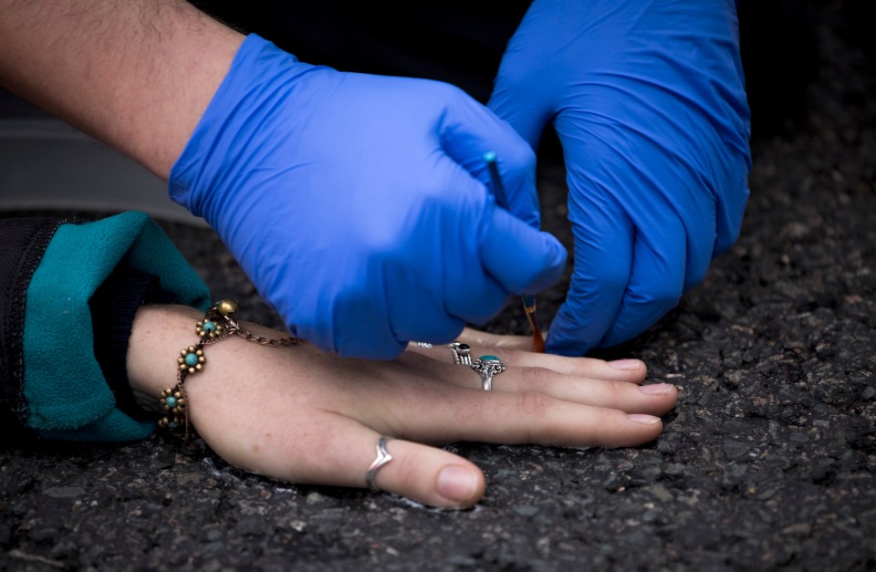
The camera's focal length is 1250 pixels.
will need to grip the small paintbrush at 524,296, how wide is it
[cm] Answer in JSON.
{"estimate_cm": 0.5}
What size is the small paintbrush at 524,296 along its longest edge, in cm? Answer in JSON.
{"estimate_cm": 7.6}
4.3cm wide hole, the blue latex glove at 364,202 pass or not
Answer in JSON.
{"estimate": false}
